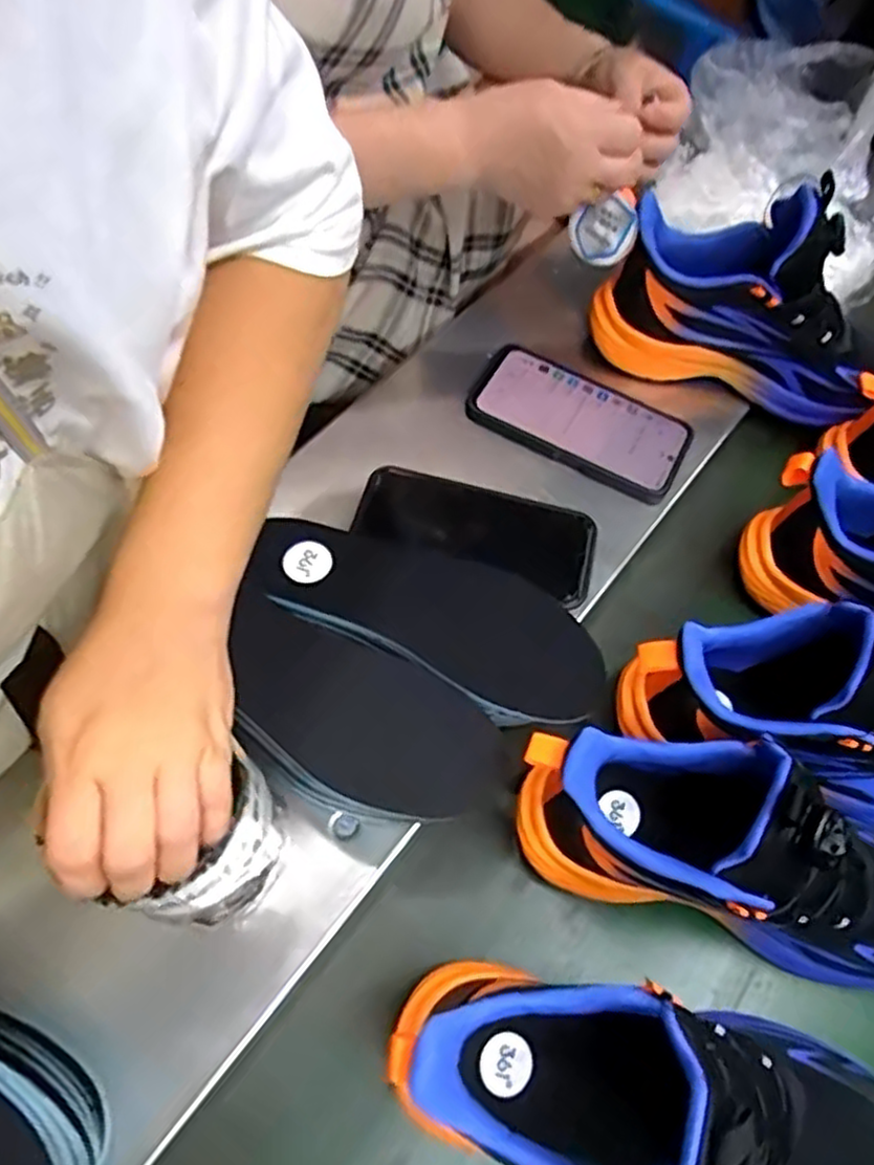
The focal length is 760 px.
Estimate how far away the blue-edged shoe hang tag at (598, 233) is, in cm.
54.2
